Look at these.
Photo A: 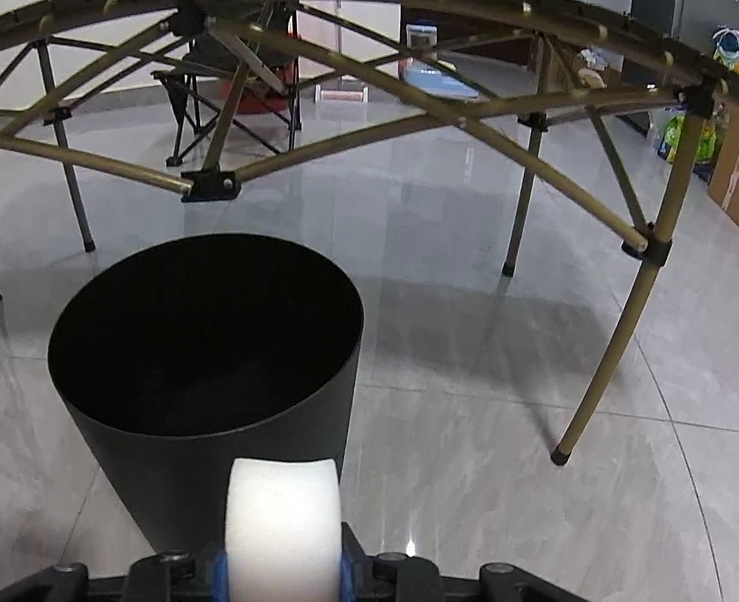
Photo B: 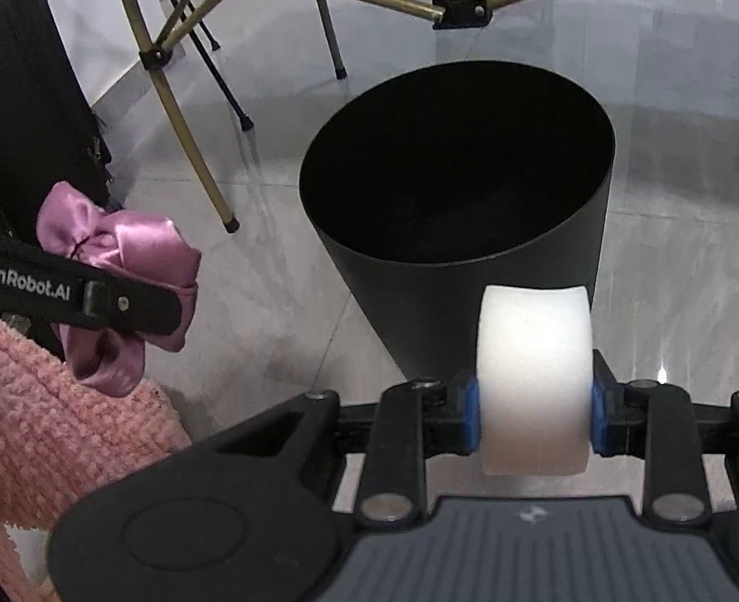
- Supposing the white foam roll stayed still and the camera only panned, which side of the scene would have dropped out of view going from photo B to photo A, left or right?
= left
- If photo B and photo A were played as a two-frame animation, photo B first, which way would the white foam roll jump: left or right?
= left
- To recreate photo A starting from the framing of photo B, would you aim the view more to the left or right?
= right
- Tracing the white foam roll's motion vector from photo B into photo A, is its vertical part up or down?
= down
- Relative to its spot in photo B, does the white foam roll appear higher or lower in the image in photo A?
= lower
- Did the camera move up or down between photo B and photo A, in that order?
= up
